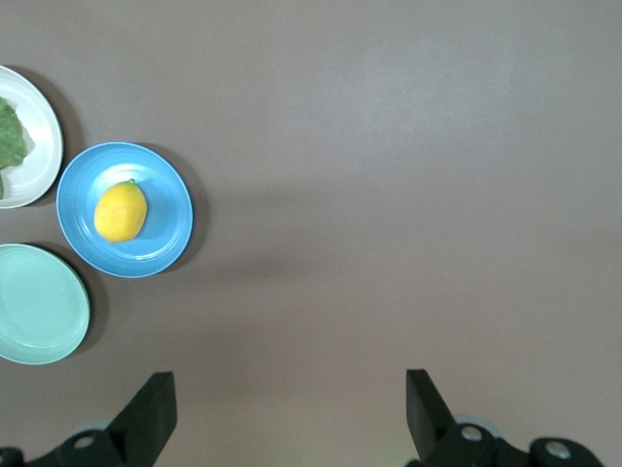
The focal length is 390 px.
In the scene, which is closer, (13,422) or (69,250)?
(69,250)

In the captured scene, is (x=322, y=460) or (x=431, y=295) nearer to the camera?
(x=431, y=295)

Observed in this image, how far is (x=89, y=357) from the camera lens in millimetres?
656

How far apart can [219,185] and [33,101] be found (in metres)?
0.287

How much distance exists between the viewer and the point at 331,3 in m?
0.525

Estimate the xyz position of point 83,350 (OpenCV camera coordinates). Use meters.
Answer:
(-0.378, 0.195, 0.654)

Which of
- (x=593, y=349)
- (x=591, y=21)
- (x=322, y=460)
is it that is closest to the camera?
(x=591, y=21)

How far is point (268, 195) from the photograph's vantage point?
0.585 metres

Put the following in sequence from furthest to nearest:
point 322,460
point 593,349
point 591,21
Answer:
point 322,460 > point 593,349 > point 591,21

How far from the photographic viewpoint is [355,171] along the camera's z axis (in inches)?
22.45

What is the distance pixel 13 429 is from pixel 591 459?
890mm

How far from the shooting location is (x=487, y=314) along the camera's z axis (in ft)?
1.982

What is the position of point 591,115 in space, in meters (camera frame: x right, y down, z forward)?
(0.391, -0.165, 0.536)

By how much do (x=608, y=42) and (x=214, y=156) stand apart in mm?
562

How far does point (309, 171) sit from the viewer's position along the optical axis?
1.882ft

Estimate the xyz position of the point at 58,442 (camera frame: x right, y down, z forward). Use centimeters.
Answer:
(-44.4, 36.7, 69.3)

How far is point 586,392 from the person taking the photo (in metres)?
0.622

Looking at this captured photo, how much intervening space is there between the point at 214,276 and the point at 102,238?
0.582 ft

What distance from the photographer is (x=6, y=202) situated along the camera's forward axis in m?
0.586

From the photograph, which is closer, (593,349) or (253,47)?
(253,47)

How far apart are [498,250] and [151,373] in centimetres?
59.0

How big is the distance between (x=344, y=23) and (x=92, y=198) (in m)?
0.443

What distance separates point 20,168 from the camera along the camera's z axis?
58.4cm
